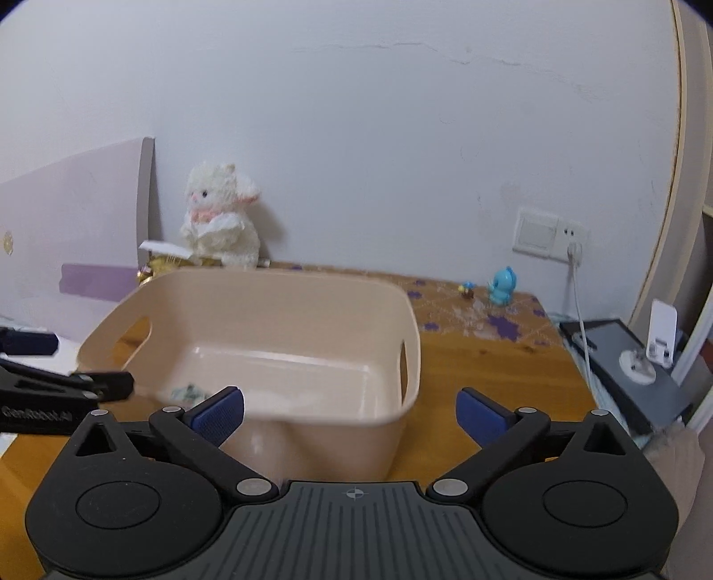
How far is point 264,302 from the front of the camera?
0.38 metres

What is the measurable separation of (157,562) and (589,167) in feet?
2.47

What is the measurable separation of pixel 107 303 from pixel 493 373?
854 mm

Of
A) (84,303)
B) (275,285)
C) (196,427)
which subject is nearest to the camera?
(196,427)

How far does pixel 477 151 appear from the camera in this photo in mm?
529

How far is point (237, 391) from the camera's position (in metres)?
0.12

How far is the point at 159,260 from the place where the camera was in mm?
499

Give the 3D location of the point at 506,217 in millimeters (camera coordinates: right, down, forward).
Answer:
(292, -186, 582)

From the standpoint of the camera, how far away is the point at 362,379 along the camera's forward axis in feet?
1.28

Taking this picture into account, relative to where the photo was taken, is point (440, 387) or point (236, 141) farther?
point (236, 141)

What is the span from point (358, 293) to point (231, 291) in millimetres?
150

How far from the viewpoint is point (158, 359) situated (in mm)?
352

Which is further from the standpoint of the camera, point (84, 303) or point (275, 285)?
point (84, 303)

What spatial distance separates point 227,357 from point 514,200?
567mm

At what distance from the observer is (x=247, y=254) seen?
599 millimetres

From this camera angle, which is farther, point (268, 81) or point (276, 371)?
point (268, 81)

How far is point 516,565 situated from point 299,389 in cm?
35.1

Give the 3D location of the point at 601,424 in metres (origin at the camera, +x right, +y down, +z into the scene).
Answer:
(0.072, 0.033, 0.074)

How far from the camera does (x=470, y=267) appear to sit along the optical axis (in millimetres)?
645

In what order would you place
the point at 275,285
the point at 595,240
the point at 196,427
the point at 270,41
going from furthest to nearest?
the point at 595,240
the point at 270,41
the point at 275,285
the point at 196,427

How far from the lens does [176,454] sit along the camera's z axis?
0.07m

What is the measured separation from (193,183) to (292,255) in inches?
10.12

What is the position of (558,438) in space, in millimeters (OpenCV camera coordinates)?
(58, 36, 77)
